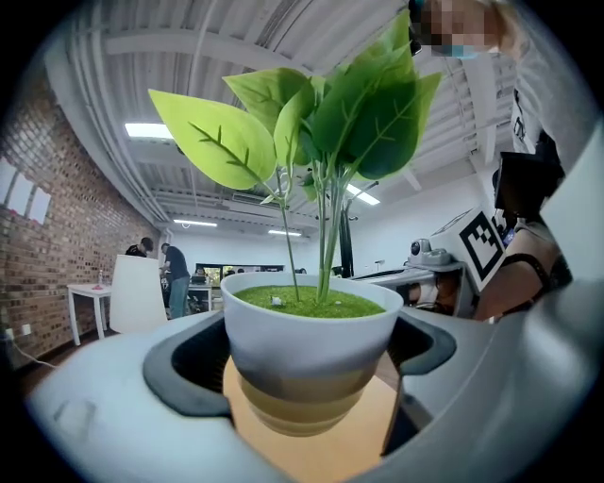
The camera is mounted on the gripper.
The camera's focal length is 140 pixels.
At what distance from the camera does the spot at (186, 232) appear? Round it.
Its depth is about 4.1 metres.
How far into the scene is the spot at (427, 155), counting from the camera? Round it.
Approximately 2.0 metres.
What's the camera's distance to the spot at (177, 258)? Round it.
That's 2.1 metres.
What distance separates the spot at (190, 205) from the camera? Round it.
Approximately 2.9 metres.
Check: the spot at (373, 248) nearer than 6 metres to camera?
Yes
